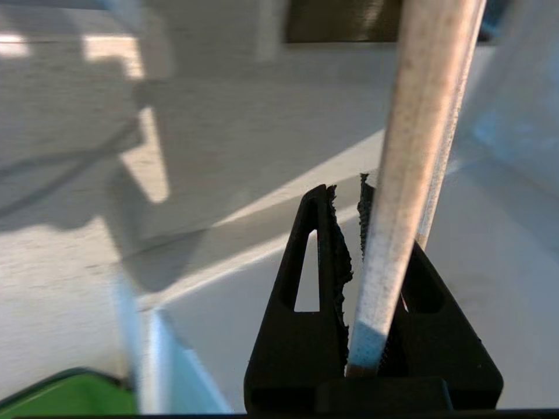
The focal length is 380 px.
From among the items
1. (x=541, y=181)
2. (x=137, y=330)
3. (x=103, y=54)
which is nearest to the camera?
(x=103, y=54)

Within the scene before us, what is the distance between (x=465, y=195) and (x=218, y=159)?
0.374 metres

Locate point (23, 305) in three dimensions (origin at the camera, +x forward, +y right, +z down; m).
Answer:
(0.285, -0.184, 0.070)

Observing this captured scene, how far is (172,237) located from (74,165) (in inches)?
4.36

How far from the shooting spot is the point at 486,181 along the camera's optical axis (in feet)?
1.815

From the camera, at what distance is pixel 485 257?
422mm

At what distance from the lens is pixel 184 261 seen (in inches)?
12.84

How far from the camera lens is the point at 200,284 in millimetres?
326

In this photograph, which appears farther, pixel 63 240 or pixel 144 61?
pixel 63 240

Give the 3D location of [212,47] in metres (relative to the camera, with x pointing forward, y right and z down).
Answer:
(0.236, -0.041, -0.100)

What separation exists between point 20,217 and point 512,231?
1.700 feet

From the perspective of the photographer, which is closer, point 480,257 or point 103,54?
point 103,54

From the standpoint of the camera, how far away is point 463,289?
0.379m

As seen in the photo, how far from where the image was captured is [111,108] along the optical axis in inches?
8.87

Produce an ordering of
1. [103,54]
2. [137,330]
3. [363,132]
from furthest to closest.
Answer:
1. [363,132]
2. [137,330]
3. [103,54]

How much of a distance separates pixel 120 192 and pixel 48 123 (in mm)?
68

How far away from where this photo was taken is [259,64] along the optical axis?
10.42 inches

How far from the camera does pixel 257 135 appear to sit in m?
0.308

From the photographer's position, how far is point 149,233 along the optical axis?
1.020 feet

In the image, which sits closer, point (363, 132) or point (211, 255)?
point (211, 255)

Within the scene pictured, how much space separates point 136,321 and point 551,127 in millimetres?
630

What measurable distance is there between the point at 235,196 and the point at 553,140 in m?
0.524

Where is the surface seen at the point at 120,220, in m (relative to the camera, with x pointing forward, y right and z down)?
(0.284, -0.115, 0.008)
